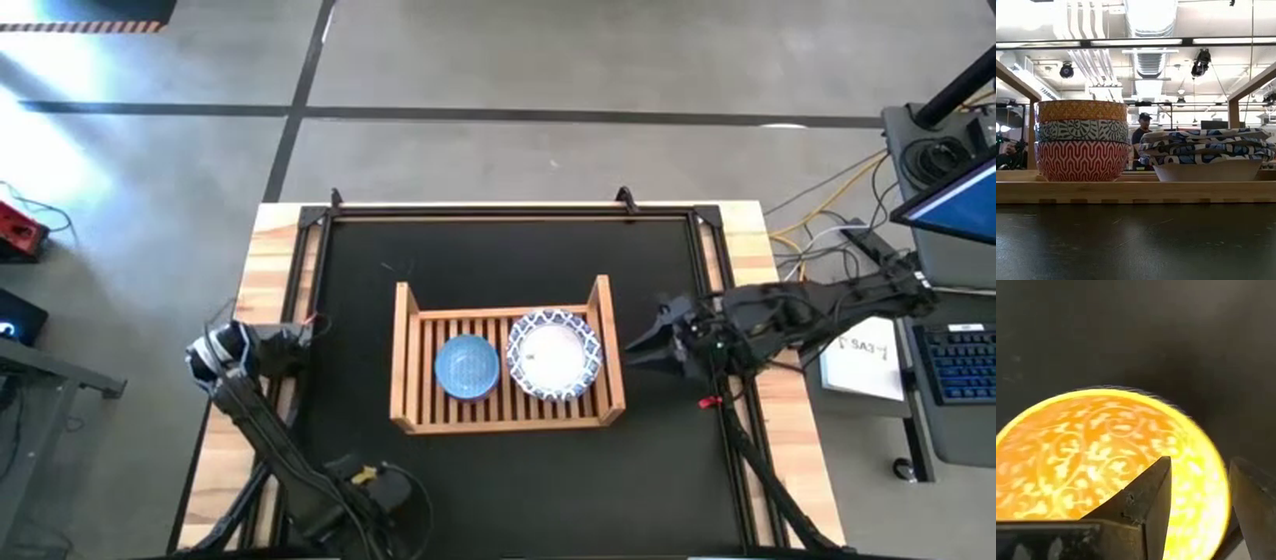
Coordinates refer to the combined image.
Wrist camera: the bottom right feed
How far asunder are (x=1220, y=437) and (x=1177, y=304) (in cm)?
8.8

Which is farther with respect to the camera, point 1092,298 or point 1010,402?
point 1010,402

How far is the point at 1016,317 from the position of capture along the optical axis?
0.538 ft

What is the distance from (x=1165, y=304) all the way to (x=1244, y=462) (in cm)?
10.4

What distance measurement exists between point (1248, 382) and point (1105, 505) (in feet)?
0.423

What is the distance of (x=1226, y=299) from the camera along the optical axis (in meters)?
0.145

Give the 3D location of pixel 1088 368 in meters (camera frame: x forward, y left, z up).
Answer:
(0.165, 0.028, 0.031)

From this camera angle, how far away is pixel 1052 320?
16.1 cm

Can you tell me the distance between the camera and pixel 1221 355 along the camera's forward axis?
15.4 centimetres

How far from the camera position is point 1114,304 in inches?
6.00

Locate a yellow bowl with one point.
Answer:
(1087, 460)

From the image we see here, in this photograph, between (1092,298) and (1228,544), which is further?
(1228,544)

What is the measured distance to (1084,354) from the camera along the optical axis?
6.41 inches

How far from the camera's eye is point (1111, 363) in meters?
0.163

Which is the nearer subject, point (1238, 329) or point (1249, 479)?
point (1249, 479)

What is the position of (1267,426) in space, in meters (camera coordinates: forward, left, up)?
(0.163, -0.089, -0.005)

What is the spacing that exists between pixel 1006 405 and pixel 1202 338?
131 mm

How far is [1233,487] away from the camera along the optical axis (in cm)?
9.4
